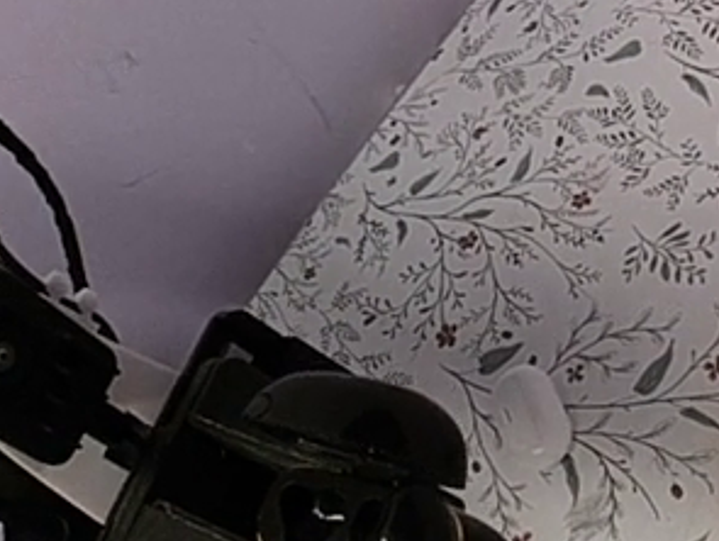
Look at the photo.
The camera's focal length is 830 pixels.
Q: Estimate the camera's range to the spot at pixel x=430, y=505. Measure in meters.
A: Roughly 0.135 meters.
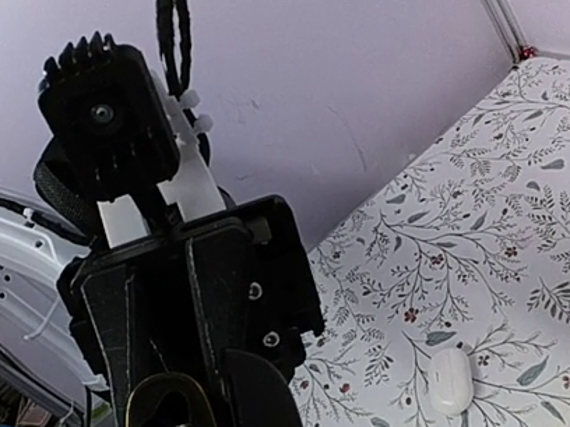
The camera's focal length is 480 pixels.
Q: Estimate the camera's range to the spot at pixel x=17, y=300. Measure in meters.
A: Roughly 0.416 meters.
